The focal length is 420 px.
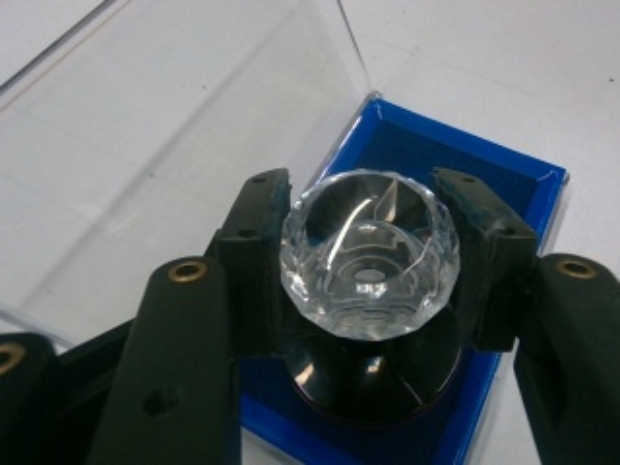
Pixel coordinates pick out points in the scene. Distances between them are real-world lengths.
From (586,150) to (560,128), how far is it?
0.048 ft

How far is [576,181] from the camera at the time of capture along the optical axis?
16.9cm

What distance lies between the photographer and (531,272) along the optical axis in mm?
77

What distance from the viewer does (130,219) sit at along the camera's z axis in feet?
0.58

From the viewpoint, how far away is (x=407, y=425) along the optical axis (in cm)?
12.0

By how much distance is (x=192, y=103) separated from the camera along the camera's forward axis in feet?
0.67

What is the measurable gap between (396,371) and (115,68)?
0.20 m

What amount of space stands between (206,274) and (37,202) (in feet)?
0.47

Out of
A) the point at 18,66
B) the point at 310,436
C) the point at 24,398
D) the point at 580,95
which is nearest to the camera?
the point at 24,398

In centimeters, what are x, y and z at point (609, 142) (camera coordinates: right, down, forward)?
(13.3, -4.0, 17.7)

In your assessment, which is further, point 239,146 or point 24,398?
point 239,146

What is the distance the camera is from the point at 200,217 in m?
0.17

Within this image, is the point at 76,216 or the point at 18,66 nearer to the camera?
the point at 76,216

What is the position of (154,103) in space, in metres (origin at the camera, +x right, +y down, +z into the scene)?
(-0.074, -0.061, 0.206)

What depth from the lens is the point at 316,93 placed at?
0.20 metres

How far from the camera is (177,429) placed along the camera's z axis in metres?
0.05

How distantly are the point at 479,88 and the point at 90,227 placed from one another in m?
0.18

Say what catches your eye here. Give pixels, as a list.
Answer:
- clear faceted stamp (371,254)
